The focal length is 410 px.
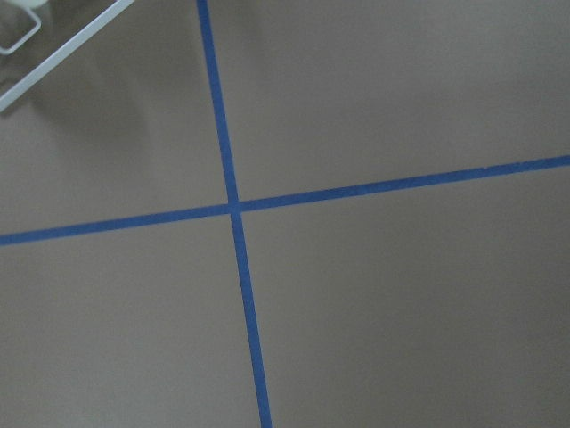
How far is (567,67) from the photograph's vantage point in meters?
0.38

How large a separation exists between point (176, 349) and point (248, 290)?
87 millimetres

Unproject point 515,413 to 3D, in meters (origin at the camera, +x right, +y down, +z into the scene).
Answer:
(0.219, 0.188, 0.393)

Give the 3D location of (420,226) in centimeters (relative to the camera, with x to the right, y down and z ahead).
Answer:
(12.8, 0.9, 39.2)

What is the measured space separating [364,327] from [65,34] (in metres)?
0.41

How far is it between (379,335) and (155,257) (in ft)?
0.74

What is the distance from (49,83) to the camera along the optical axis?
0.40m

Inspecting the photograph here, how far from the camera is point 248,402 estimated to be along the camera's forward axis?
393 millimetres

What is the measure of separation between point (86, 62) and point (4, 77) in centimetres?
8.6

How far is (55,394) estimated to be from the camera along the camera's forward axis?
397 mm

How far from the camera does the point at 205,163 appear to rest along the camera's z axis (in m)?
0.40

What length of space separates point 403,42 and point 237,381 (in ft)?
1.16

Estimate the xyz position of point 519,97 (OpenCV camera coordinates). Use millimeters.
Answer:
(218, -111, 385)

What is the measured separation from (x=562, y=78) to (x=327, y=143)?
226 mm

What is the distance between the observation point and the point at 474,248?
15.43 inches

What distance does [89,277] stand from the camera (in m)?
0.39

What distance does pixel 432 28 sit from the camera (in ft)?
1.27

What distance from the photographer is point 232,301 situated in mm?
395
